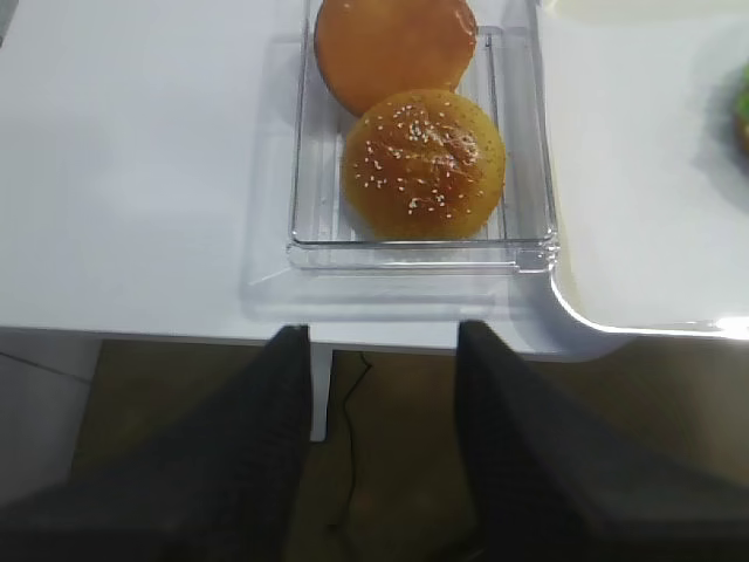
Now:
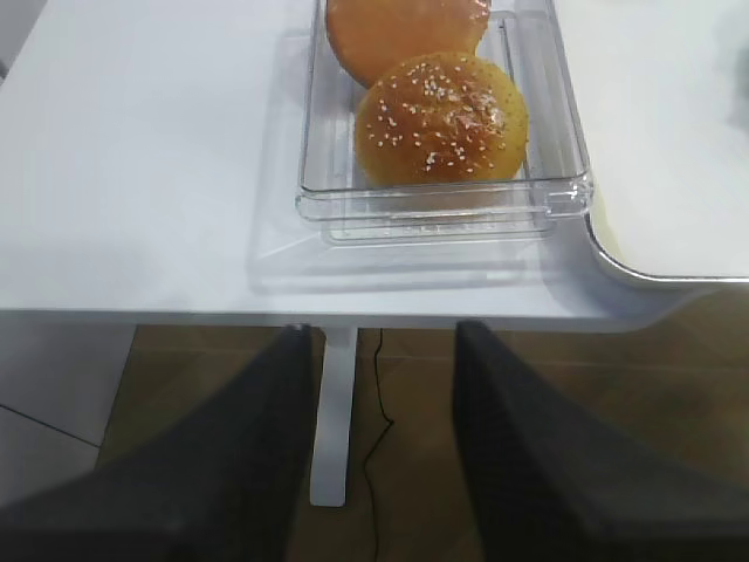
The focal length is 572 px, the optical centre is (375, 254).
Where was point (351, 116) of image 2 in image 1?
[338, 139]
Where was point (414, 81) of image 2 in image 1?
[400, 124]
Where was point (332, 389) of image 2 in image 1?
hidden
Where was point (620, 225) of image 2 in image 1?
[583, 265]
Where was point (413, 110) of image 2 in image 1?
[398, 155]
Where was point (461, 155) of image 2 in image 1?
[441, 201]
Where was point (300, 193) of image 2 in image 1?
[290, 241]
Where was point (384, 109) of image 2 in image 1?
[370, 151]
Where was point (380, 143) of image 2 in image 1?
[366, 184]
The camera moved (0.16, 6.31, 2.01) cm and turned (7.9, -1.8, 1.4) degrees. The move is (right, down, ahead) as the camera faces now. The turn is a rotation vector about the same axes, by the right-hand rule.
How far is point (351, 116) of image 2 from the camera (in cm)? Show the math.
Same point in image 1: (338, 139)
Lens distortion: small
Corrected for the turn = (338, 139) rotated by (-7.9, 1.8, -1.4) degrees = (355, 220)
Shift in y = 220 - 116 = 104 px
Pixels from centre = 220 - 254 = -34 px
Depth = (focal length * move down - pixels from centre * move ahead) / shift = (572 * 6.31 - (-34) * 2.01) / 104 = (3609.32 - (-68.34)) / 104 = 3677.66 / 104 = 35.4 cm
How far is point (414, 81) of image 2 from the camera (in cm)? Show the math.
Same point in image 1: (400, 124)
Lens distortion: small
Corrected for the turn = (400, 124) rotated by (-7.9, 1.8, -1.4) degrees = (415, 204)
Shift in y = 204 - 81 = 123 px
Pixels from centre = 204 - 254 = -50 px
Depth = (focal length * move down - pixels from centre * move ahead) / shift = (572 * 6.31 - (-50) * 2.01) / 123 = (3609.32 - (-100.5)) / 123 = 3709.82 / 123 = 30.2 cm
